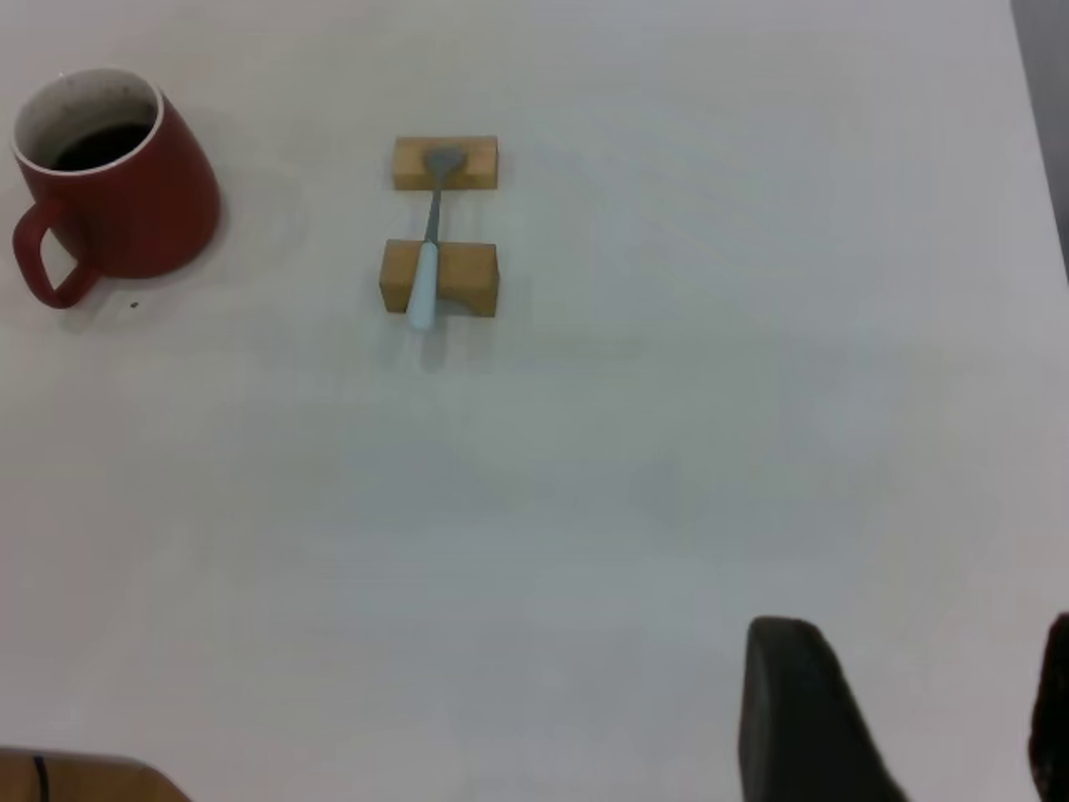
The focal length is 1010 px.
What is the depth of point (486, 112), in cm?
62.4
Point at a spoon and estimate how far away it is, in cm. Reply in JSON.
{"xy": [426, 251], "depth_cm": 54.1}
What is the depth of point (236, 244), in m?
0.58
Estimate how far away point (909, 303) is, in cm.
54.8
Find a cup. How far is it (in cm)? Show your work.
Location: (117, 176)
Opposite edges: (68, 75), (136, 278)
Size in the image = sqrt((136 - 68)^2 + (278 - 75)^2) = 214 px
True size ≈ 11.2 cm
Distance from the camera = focal length * true size / size in the image = 1010 * 11.2 / 214 = 52.9 cm
